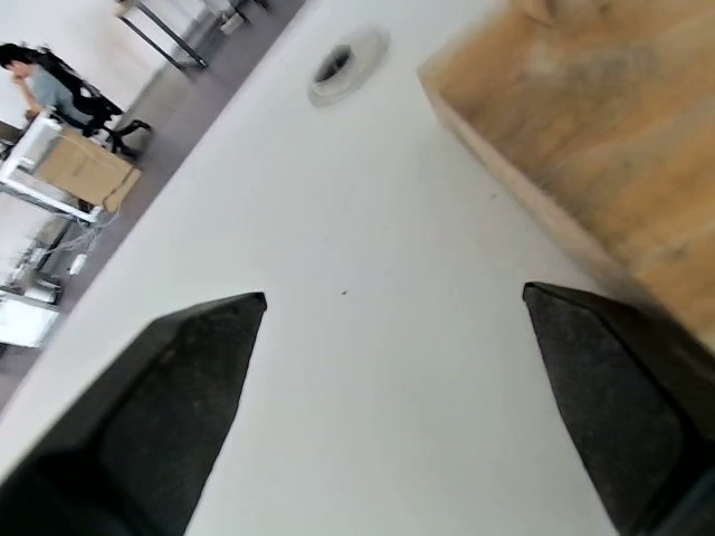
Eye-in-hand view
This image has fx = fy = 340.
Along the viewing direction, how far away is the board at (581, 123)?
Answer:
About 10 cm.
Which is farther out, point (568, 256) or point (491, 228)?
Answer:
Point (491, 228).
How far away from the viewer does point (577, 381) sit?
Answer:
About 7 cm.
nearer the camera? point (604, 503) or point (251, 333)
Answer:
Point (604, 503).
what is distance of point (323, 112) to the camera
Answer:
About 23 cm.
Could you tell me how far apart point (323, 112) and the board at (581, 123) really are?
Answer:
About 17 cm.
